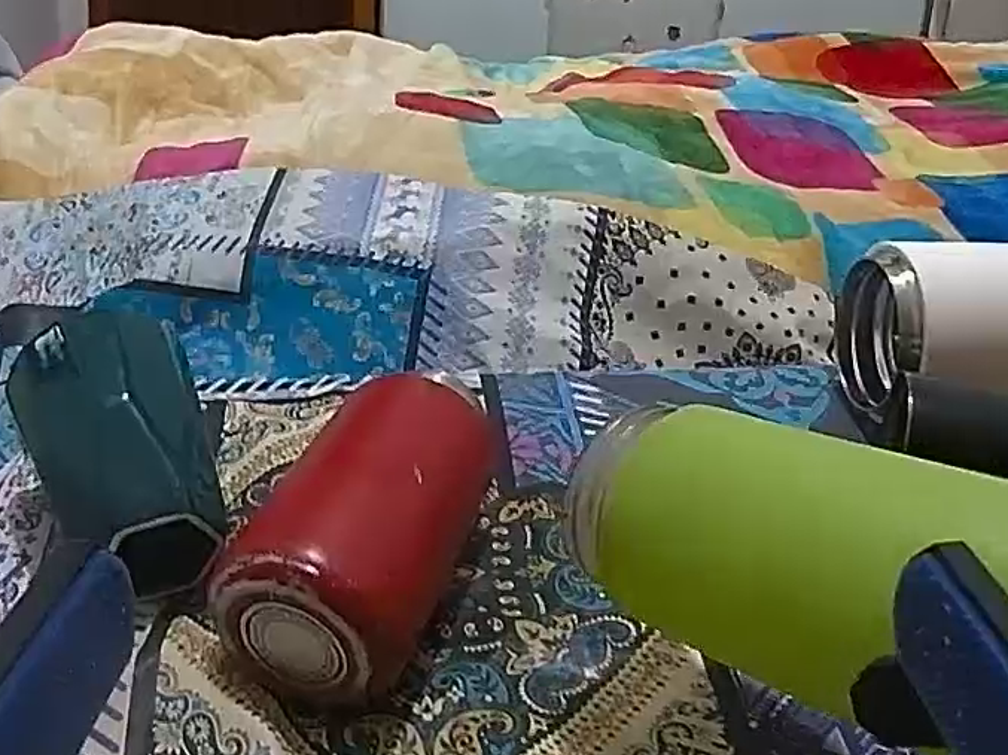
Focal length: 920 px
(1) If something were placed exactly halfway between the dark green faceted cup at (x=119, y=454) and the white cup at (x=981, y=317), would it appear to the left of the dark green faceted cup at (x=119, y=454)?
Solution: no
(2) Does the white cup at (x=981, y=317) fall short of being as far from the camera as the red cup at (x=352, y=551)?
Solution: no
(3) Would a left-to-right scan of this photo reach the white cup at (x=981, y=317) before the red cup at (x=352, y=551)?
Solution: no
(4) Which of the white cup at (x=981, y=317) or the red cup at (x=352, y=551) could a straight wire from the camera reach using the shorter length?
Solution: the red cup
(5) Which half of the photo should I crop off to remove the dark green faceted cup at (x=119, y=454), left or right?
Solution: left
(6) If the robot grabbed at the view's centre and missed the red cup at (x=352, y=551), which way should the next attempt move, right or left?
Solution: left
